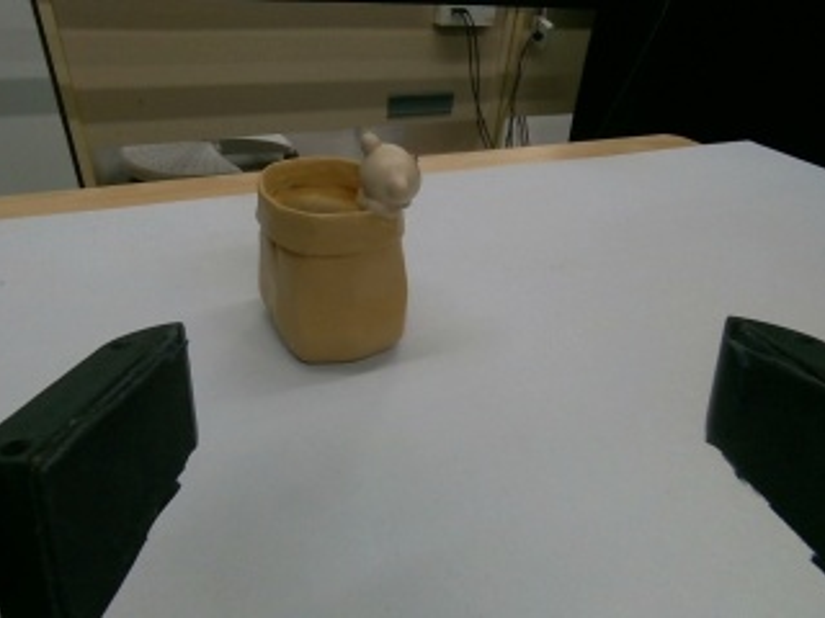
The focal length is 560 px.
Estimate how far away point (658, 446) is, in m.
0.25
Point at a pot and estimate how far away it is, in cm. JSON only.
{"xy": [336, 258], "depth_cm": 24.8}
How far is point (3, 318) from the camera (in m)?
0.29
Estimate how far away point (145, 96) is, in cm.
128.3
